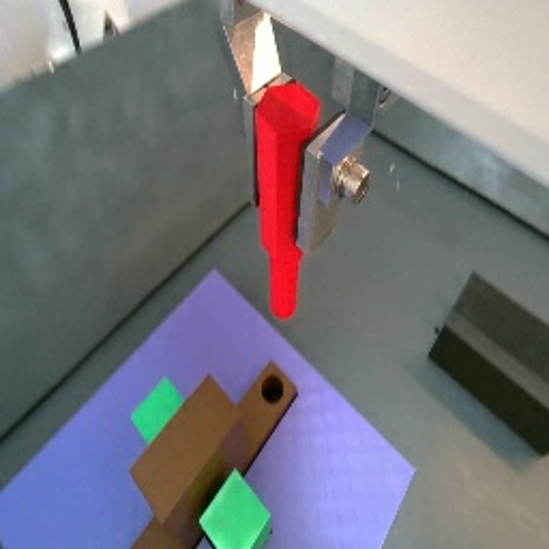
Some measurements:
nearer of pixel (507, 414) and pixel (457, 309):
pixel (507, 414)
pixel (266, 440) depth (from camera):
10.7 inches
pixel (13, 151) z distance from camera:
12.8 inches
more remote of pixel (149, 91) and pixel (324, 460):
pixel (149, 91)
pixel (440, 284) depth value:
16.2 inches
